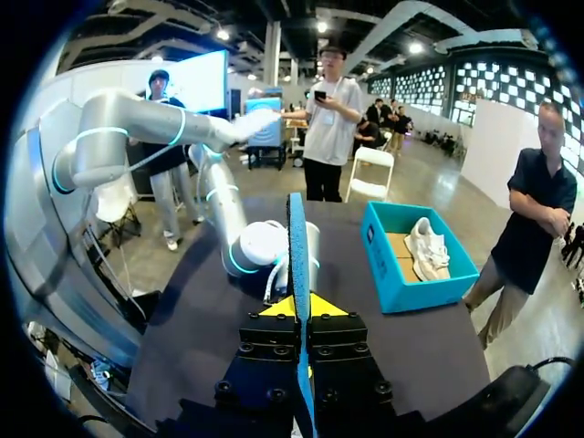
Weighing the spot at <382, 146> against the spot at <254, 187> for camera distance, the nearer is the spot at <254, 187>.
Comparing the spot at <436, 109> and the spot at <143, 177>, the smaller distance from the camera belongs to the spot at <143, 177>.
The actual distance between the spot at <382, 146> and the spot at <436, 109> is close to 4.18 metres.
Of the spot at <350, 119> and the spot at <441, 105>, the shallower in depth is the spot at <350, 119>.
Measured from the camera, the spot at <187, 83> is 1.28 metres away.
